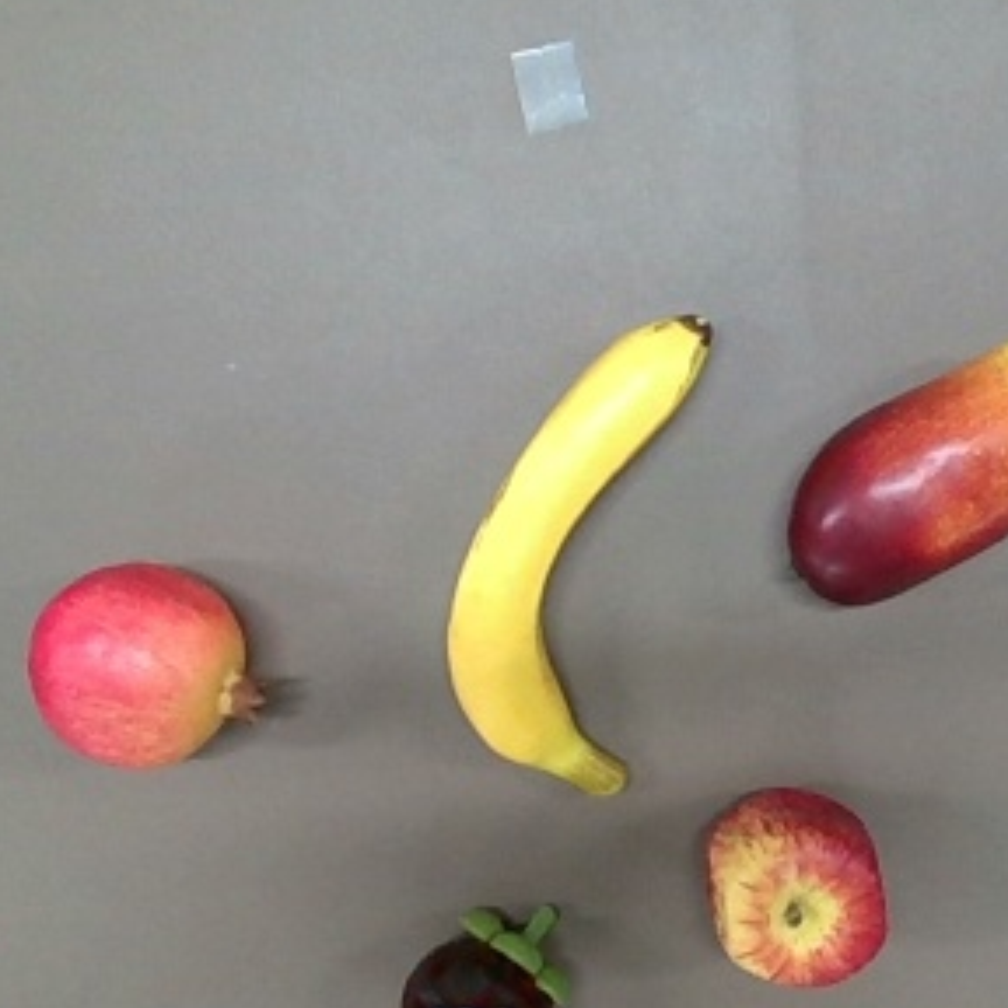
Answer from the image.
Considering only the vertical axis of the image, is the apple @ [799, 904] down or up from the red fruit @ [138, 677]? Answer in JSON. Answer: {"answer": "down"}
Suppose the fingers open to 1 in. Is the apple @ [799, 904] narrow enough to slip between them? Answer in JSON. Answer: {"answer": false}
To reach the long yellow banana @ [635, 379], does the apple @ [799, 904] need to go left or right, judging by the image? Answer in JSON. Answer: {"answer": "left"}
